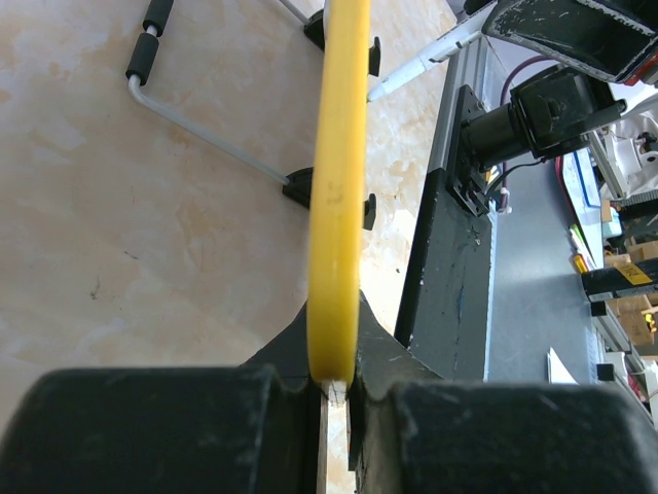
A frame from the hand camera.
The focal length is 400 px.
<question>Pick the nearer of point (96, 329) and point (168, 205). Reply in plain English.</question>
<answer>Pretty sure it's point (96, 329).</answer>
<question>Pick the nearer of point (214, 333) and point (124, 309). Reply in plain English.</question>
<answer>Pretty sure it's point (124, 309).</answer>
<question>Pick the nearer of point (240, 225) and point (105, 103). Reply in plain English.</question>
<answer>Pretty sure it's point (105, 103).</answer>
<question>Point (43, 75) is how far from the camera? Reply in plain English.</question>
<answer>Estimated at 0.176 m.</answer>
